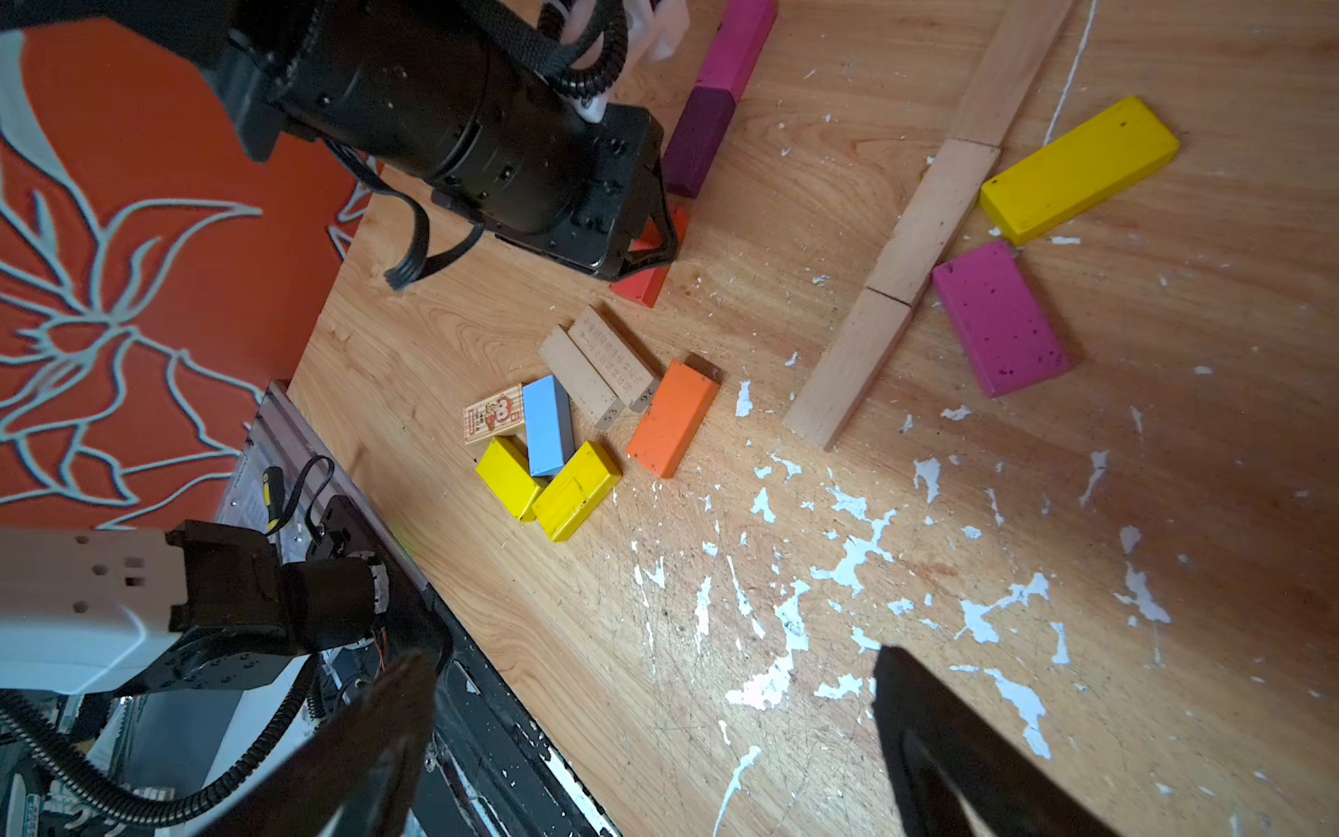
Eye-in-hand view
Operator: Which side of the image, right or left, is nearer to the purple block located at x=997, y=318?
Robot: Right
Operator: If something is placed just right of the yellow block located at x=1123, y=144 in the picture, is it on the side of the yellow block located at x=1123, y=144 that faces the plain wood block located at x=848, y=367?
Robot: No
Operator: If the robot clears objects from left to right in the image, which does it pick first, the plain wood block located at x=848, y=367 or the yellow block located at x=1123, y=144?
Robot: The plain wood block
